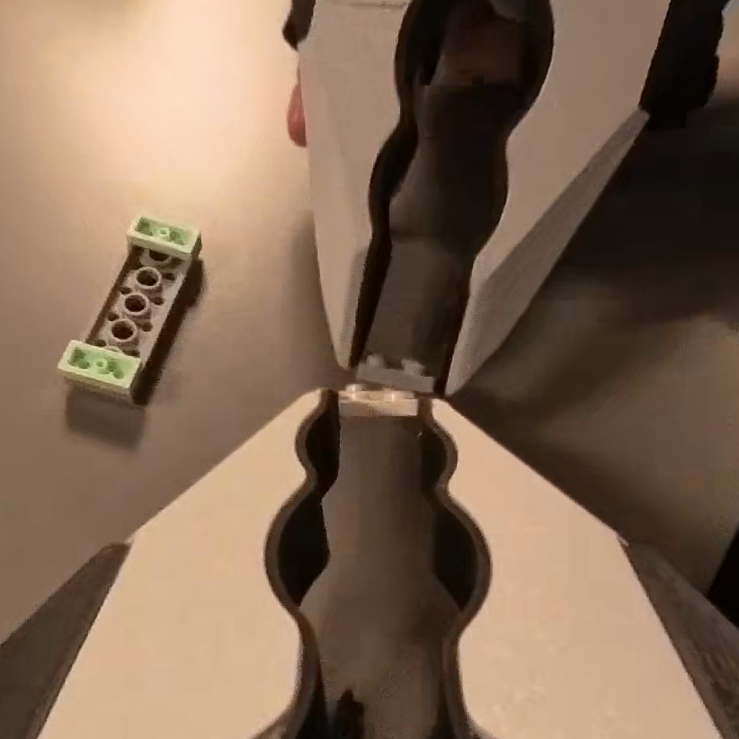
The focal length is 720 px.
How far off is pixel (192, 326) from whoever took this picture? 183 millimeters
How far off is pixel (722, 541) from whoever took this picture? 174 millimeters
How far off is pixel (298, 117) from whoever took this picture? 191 millimeters
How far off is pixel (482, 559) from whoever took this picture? 91 millimeters
